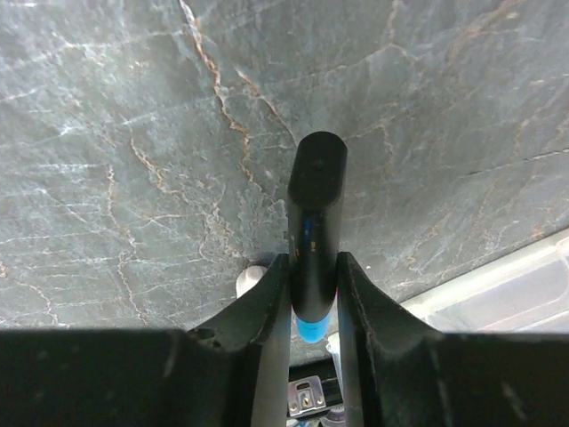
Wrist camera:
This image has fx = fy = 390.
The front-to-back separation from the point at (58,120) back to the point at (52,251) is 0.04 m.
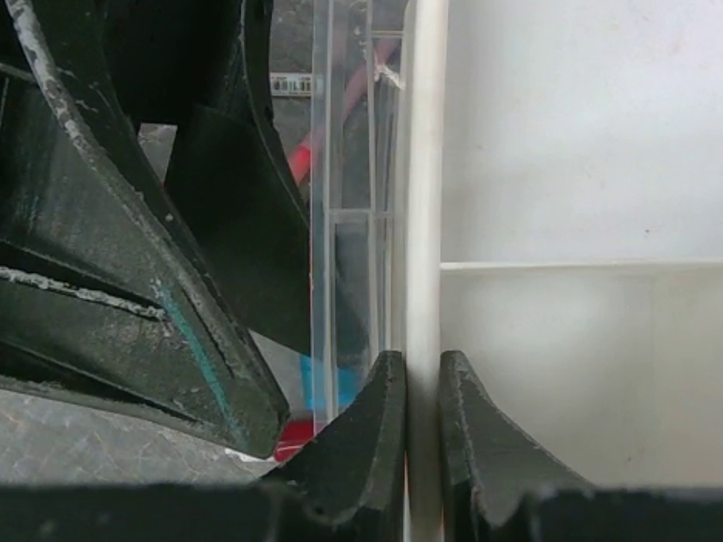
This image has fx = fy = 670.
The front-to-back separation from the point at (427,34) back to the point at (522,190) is 0.06 m.
